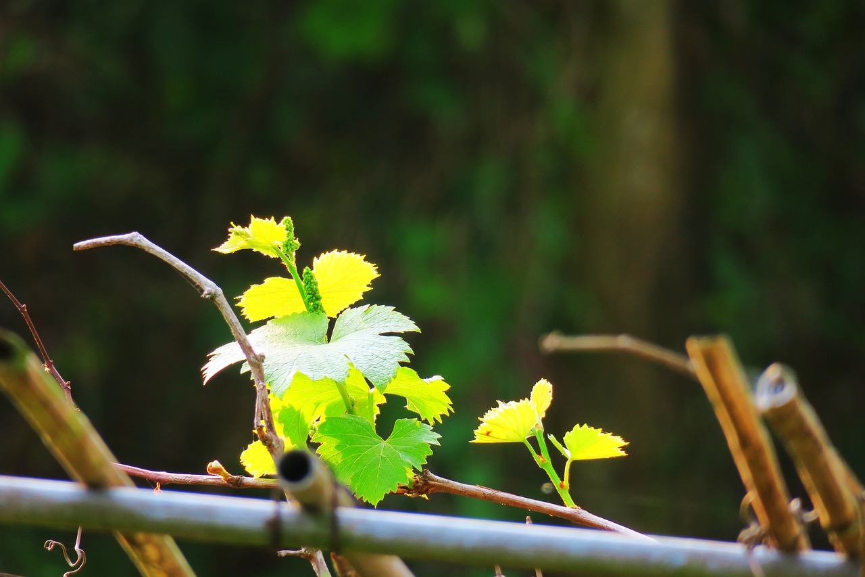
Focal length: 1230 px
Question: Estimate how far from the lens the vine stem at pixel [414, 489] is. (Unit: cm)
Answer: 80.4 centimetres

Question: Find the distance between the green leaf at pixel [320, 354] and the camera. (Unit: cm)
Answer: 77.0 centimetres

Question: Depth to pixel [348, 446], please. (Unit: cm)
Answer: 78.7 centimetres

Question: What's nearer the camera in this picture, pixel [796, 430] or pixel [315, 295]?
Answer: pixel [796, 430]

